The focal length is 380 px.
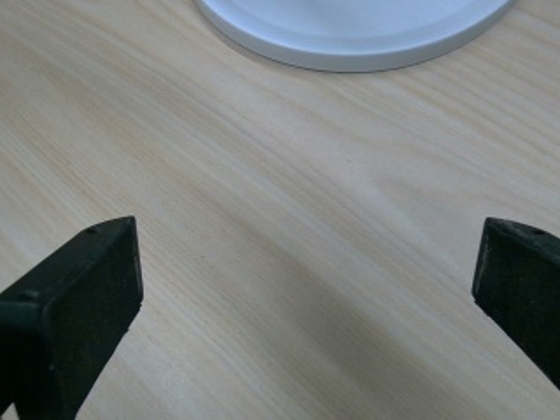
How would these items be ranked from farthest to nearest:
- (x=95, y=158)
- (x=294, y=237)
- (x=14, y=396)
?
(x=95, y=158) → (x=294, y=237) → (x=14, y=396)

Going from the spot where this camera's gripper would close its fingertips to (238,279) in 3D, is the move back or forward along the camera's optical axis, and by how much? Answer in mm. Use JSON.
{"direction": "forward", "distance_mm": 56}

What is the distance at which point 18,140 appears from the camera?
7.92 inches

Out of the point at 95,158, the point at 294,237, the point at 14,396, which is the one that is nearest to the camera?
the point at 14,396

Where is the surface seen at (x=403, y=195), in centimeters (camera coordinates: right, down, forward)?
(5.6, -0.7, 17.5)

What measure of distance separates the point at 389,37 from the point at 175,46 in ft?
0.380

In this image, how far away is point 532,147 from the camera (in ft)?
0.581

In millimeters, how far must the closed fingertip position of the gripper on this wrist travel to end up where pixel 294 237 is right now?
61

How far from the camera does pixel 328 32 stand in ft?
0.636

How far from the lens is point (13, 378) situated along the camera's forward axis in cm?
6.1

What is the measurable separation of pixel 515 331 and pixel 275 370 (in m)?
0.098

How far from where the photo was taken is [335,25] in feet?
0.640

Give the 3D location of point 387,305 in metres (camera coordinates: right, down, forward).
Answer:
(0.045, 0.040, 0.160)

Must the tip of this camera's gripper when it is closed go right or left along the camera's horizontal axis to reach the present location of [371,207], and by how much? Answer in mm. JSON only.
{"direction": "right", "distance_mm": 35}

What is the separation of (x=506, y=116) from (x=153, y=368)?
0.652ft

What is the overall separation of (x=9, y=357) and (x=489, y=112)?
0.668 ft

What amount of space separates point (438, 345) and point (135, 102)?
188 millimetres

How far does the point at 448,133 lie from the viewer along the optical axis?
183mm

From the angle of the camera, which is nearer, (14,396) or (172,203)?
(14,396)

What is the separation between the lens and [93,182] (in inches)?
7.47

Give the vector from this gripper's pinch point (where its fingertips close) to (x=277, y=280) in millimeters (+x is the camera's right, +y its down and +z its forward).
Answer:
(-8, 25, 55)

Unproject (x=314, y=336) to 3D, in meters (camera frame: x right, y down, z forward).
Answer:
(0.014, 0.053, 0.159)

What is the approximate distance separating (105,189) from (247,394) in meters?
0.117

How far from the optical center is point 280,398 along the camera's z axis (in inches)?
5.99

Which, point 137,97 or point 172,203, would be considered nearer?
point 172,203

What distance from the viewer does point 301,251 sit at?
0.170 meters

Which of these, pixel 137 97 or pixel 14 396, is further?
pixel 137 97
